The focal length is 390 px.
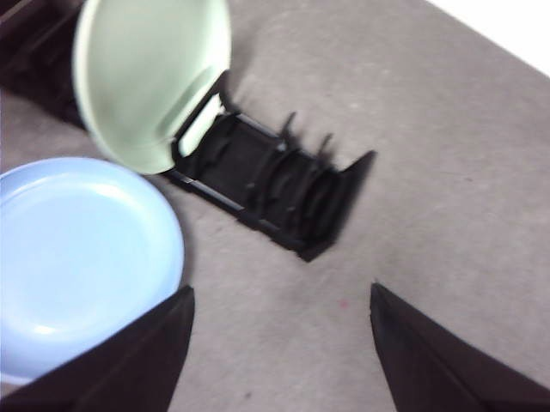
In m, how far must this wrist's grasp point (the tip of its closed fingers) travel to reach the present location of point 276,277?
0.292

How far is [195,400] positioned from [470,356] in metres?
0.330

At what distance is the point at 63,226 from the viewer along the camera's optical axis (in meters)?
0.372

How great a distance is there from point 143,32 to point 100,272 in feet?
0.722

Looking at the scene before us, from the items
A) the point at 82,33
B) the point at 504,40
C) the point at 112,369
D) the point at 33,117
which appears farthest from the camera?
the point at 504,40

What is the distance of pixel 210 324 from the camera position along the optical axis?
0.378 meters

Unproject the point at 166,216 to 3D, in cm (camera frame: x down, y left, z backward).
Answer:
(1.2, 11.4, -38.3)

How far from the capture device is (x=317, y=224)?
41.4cm

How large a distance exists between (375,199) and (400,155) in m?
0.081

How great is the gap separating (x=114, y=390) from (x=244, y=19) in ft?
1.783

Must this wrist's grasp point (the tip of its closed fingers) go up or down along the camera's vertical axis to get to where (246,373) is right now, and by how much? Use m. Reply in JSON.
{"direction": "down", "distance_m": 0.131}

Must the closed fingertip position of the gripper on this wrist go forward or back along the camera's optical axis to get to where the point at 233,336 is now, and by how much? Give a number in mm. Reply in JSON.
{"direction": "forward", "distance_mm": 256}

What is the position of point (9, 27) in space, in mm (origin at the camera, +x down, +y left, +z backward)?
(-169, 260, -368)

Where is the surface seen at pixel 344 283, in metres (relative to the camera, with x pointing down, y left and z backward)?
(0.087, -0.069, -0.429)

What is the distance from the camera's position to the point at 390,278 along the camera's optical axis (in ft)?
1.462

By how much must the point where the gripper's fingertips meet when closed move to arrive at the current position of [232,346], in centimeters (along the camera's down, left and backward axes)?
(10.7, 4.9, -25.2)

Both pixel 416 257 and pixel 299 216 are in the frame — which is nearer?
pixel 299 216

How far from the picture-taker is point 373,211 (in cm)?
47.3

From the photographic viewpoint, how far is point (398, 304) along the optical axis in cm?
10.4

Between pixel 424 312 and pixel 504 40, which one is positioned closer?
pixel 424 312

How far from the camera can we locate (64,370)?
0.248 ft

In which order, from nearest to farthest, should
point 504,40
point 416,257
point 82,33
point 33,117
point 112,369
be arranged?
point 112,369 → point 82,33 → point 33,117 → point 416,257 → point 504,40

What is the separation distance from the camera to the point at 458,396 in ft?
0.233

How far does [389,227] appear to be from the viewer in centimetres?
47.1

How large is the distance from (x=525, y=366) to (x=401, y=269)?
0.182 m

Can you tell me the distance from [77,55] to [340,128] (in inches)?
12.70

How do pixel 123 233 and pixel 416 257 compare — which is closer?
pixel 123 233
